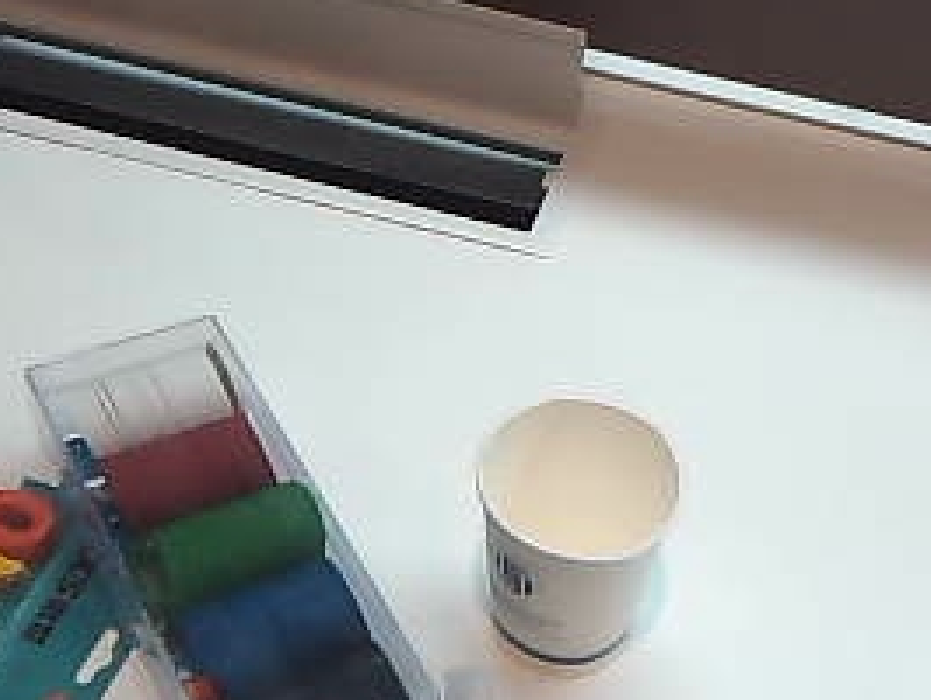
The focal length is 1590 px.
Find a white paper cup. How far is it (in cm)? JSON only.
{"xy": [575, 474], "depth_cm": 56.3}
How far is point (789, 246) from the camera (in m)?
0.788
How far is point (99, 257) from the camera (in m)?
0.718
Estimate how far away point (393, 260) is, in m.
0.742
